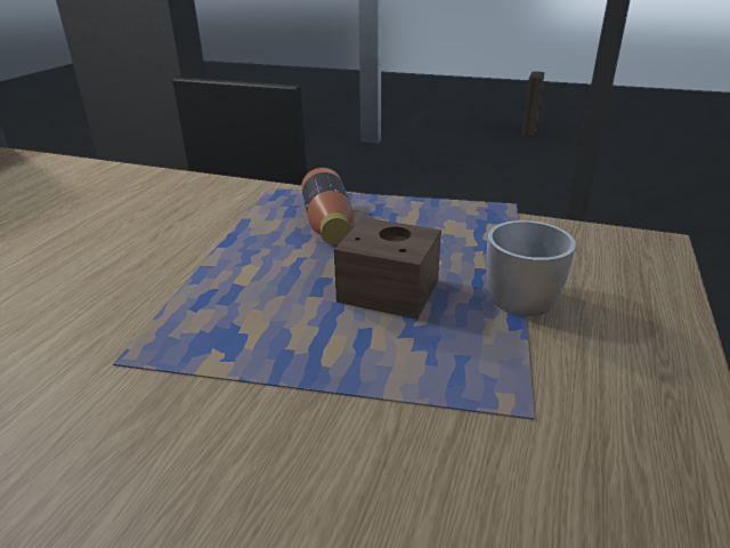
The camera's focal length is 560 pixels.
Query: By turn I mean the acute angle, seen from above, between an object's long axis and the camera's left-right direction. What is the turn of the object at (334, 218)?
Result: approximately 79 degrees
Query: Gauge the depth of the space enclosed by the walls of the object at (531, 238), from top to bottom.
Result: approximately 0.057 metres
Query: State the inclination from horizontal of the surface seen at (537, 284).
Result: approximately 85 degrees
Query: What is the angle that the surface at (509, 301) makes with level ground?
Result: approximately 76 degrees
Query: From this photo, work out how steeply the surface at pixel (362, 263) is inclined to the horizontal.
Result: approximately 90 degrees
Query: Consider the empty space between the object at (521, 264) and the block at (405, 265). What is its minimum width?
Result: approximately 0.043 metres
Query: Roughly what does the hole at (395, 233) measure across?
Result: approximately 0.029 metres
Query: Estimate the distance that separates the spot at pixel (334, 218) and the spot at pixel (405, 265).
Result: approximately 0.132 metres
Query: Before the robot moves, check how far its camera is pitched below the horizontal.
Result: approximately 31 degrees
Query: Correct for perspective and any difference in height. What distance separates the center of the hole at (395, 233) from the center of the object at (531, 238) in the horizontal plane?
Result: approximately 0.116 metres
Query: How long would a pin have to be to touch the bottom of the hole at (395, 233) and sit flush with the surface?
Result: approximately 0.009 metres
